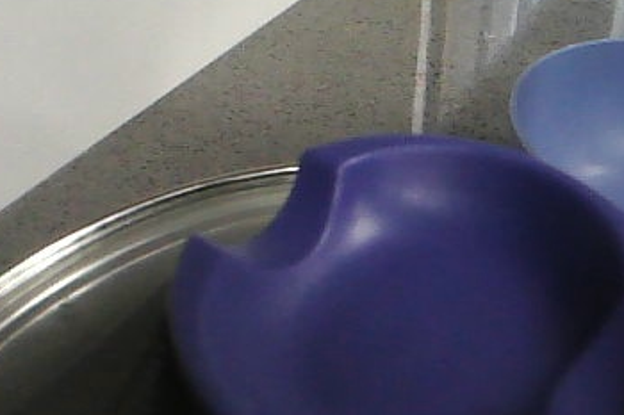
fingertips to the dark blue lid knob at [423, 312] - 1.1 cm
